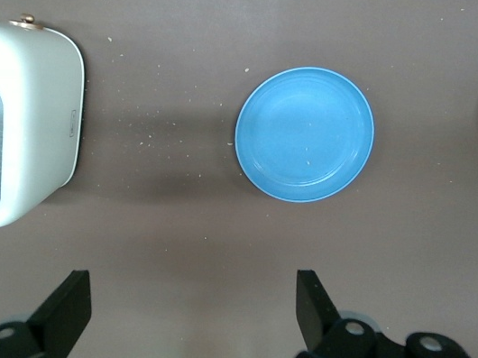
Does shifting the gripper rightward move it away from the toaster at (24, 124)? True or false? true
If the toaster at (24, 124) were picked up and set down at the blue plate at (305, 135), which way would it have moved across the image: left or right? right
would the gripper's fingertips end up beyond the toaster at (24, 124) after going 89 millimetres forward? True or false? false
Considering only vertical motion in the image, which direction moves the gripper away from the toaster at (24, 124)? down
